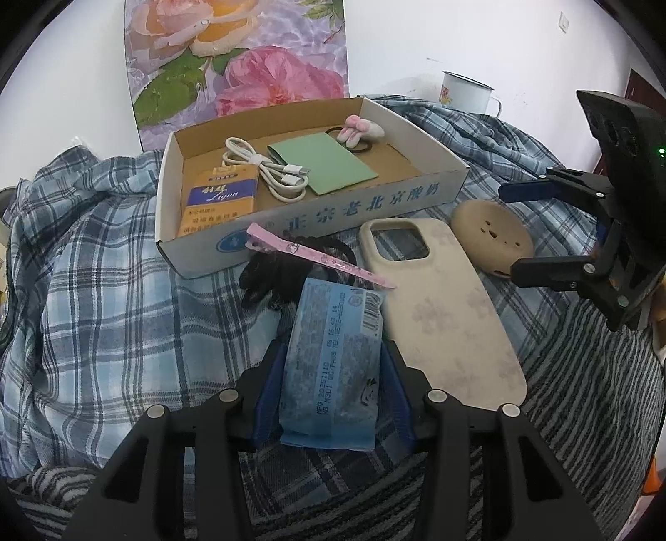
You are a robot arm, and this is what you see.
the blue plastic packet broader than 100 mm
nope
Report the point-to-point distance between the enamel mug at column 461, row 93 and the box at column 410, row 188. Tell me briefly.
approx 364 mm
